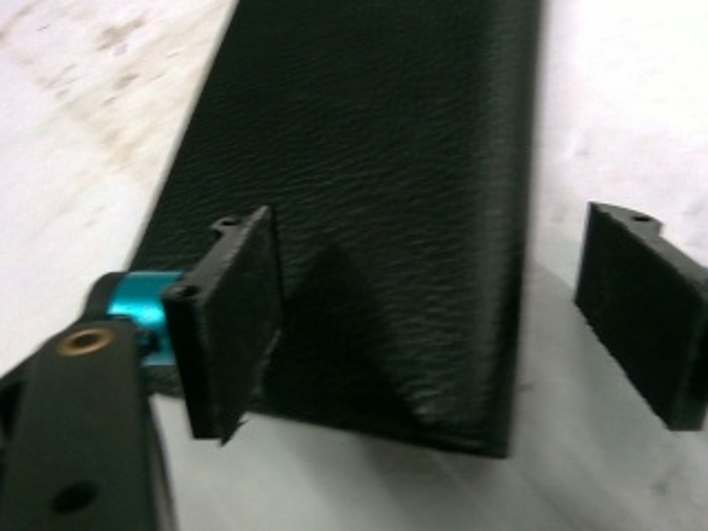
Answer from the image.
Query: Depth-wise, how much farther is the spot at pixel (582, 129) than the spot at pixel (629, 456)? Tell me briefly.
Result: Looks like 2.9 centimetres.
Query: What depth does the camera see the spot at pixel (642, 341) at? Answer in a sentence.
Result: The depth is 7.4 centimetres.
Query: How far away does the spot at pixel (264, 344) sit from the point where this was shot? Tell me briefly.
Result: Roughly 8.6 centimetres from the viewpoint.
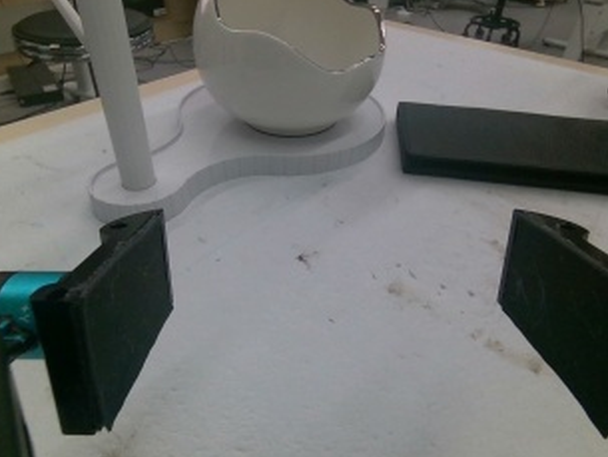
Query: What depth does the camera see the spot at pixel (228, 256) at? Answer in a sentence.
Result: The depth is 23.4 centimetres.
Query: How far away does the spot at pixel (28, 204) sit from the point where this was shot? Tell me briefly.
Result: Roughly 26.1 centimetres from the viewpoint.
